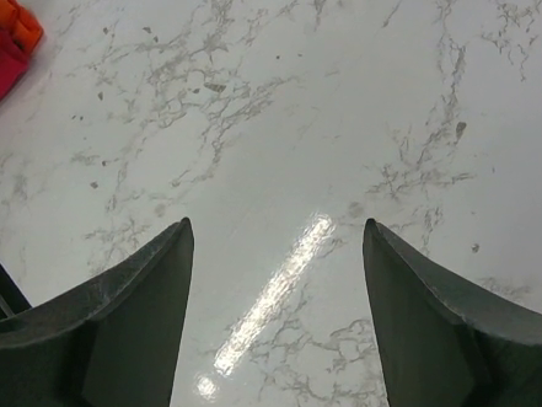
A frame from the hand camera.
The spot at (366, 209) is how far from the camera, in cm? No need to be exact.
40 cm
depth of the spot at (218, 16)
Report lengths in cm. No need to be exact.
50 cm
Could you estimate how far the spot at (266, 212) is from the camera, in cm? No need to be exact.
43 cm
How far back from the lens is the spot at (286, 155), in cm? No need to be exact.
43 cm
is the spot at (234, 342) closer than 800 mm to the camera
yes
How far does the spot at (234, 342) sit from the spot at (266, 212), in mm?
114 mm
